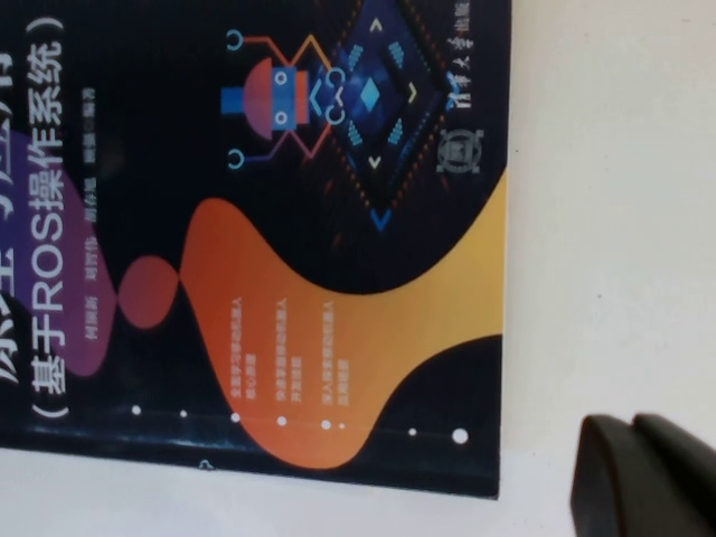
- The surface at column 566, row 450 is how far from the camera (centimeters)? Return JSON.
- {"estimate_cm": 24.7}
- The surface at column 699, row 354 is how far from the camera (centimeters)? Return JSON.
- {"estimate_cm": 23.6}
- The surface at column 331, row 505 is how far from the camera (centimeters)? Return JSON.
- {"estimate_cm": 26.4}
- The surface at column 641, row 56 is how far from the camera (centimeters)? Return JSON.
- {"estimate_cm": 23.7}
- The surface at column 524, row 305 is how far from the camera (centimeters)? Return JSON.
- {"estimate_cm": 24.9}
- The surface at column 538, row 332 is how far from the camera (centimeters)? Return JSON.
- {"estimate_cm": 24.8}
